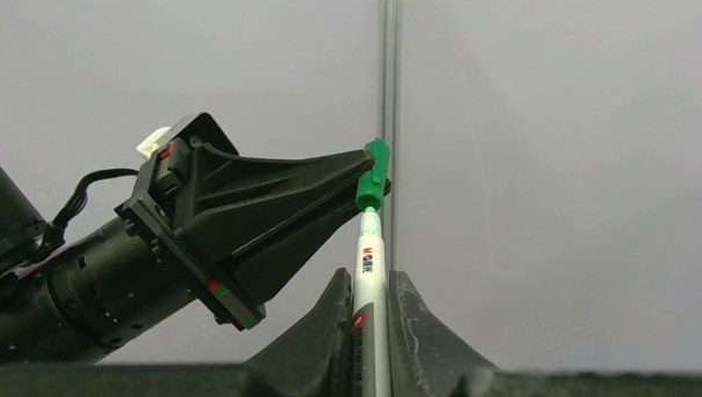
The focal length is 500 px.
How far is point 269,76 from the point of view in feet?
2.604

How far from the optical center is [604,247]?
2.344ft

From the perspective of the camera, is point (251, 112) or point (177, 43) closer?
point (177, 43)

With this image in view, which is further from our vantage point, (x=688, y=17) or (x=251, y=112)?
(x=251, y=112)

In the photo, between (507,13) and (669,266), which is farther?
(507,13)

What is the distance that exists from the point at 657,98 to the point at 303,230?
0.616 metres

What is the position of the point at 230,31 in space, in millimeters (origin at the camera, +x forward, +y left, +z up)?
(746, 175, 242)

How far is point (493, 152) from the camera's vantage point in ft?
2.717

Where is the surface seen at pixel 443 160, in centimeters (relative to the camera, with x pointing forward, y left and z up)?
(90.3, -16.9, 6.7)

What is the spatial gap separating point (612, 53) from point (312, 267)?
58.0 cm

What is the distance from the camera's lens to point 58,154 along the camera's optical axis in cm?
60.1

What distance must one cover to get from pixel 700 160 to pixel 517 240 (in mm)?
287

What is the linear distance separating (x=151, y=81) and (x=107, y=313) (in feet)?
1.634

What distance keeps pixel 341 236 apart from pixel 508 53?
42.8cm

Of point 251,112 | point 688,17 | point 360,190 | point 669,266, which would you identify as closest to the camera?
point 360,190

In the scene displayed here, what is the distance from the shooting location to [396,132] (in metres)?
0.976

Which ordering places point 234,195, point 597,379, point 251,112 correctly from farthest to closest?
1. point 251,112
2. point 234,195
3. point 597,379

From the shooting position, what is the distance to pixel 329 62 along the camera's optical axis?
2.861ft

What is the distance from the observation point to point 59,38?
60.0 centimetres

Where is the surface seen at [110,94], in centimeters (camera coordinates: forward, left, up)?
(63.9, 29.8, 12.9)

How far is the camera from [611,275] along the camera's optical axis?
2.334 feet

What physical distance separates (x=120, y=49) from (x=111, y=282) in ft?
1.636

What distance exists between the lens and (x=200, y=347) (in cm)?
75.2
